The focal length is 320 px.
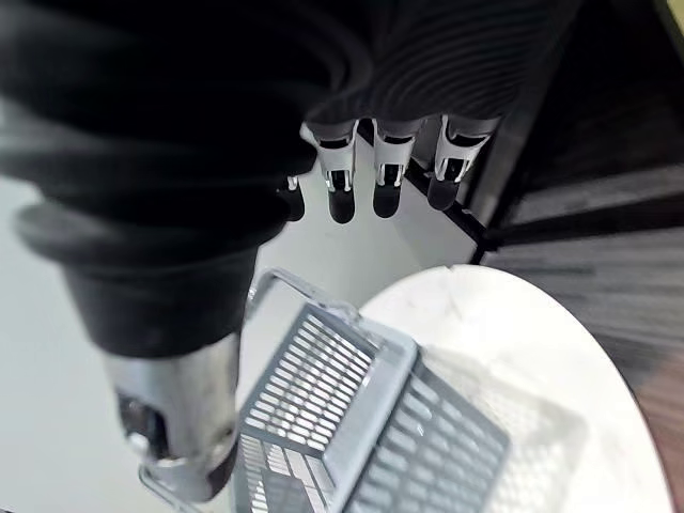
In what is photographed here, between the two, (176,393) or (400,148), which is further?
(400,148)

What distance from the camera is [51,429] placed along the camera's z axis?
640 mm

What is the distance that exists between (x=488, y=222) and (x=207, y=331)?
1.199 m

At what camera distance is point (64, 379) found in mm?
650

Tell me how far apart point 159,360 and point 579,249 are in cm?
100.1

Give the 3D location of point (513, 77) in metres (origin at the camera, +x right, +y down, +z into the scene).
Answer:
(0.042, -0.045, 0.075)

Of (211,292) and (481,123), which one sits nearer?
(211,292)

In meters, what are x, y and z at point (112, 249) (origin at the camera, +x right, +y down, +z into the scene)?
(-0.034, -0.003, 0.050)

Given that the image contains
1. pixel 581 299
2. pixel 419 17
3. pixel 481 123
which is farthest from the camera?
pixel 581 299

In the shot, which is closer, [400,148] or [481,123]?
[481,123]

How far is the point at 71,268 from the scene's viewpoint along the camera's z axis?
2.05 inches

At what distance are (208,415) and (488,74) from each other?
99 mm

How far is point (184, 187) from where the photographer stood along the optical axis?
5.1 centimetres

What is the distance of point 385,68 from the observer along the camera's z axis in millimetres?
68

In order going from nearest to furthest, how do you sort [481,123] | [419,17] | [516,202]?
[419,17] < [481,123] < [516,202]

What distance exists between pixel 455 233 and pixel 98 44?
1.120 metres

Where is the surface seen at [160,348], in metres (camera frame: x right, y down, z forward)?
(-0.032, 0.015, 0.060)

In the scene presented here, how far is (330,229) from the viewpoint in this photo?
89.1 centimetres

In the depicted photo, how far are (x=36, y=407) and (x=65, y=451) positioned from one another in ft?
0.349

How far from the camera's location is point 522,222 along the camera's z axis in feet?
3.336

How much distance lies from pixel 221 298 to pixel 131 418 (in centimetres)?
3.2

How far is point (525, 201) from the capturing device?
41.47 inches

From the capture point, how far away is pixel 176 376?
63 millimetres
